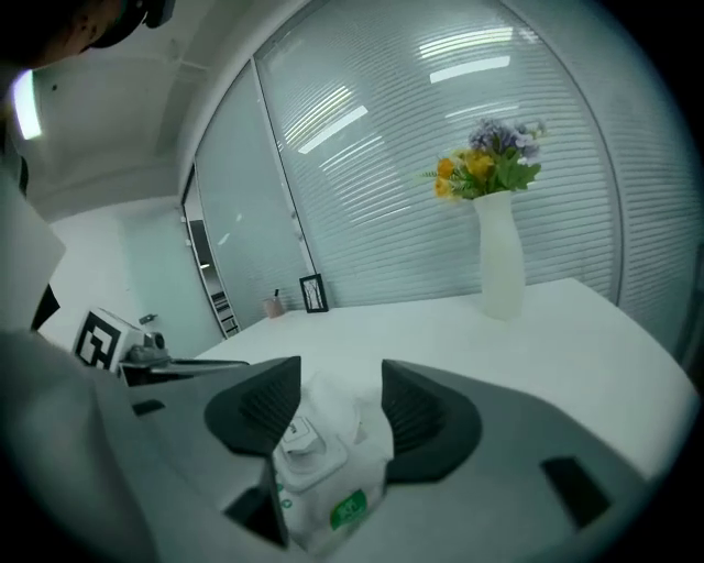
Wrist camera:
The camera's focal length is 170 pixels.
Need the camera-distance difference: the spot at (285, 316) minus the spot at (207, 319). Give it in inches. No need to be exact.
-40 inches.

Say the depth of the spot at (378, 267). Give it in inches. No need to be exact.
22 inches.

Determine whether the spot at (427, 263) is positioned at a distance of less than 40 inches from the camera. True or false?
True.

